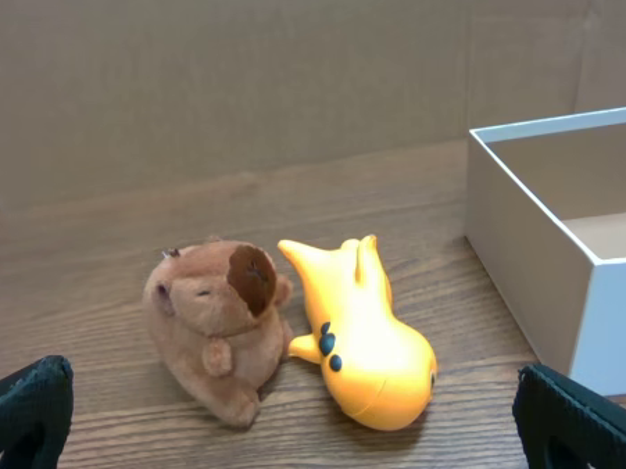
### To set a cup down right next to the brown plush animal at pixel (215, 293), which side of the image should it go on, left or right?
left

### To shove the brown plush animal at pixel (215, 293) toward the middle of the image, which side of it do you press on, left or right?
left

